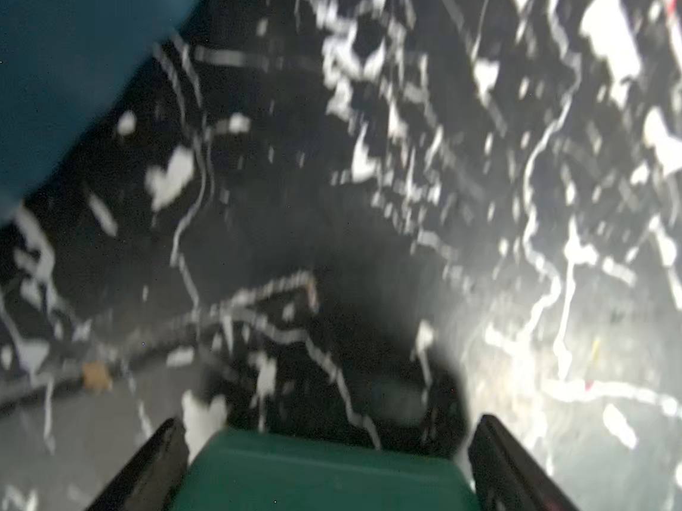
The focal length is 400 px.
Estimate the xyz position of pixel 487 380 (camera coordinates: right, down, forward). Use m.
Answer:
(0.037, 0.029, 0.106)

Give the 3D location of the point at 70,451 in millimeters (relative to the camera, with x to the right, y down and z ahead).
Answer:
(-71, 48, 109)

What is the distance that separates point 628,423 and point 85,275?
5.61 inches

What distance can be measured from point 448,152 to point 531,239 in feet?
0.096

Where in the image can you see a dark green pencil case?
(323, 509)

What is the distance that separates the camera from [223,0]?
3.62 inches

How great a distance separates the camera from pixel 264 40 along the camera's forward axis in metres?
0.093

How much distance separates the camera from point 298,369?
106mm

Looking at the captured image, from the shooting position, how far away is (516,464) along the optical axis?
84mm

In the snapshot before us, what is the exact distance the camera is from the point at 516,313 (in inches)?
4.08

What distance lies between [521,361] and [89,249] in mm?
113

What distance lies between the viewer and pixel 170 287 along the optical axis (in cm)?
10.3

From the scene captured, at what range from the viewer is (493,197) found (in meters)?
0.099

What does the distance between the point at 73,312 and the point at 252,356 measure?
47mm

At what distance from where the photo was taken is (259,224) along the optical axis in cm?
10.0
